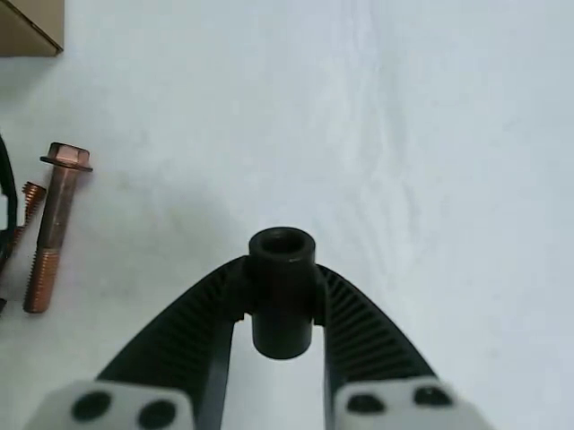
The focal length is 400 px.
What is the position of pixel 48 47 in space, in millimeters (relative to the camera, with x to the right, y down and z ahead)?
(-109, -75, 180)

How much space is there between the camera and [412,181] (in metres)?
0.183

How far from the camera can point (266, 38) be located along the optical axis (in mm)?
188

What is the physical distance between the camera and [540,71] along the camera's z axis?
18.5cm

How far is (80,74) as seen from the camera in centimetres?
18.8

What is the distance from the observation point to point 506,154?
0.183 meters

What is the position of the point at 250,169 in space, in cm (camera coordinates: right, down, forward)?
(-2.0, -2.1, 18.4)

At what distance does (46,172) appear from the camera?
185mm

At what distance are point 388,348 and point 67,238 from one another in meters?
0.155

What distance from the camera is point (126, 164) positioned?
185 millimetres

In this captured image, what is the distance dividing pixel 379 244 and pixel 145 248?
0.106 meters

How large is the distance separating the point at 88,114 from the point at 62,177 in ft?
0.107

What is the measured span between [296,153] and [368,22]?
0.069 metres

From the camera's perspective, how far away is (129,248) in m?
0.183

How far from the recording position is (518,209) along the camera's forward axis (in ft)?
0.597

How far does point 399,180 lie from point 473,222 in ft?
0.124

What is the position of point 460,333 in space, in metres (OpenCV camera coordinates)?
(0.074, 0.052, 0.180)

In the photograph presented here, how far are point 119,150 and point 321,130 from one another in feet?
0.304
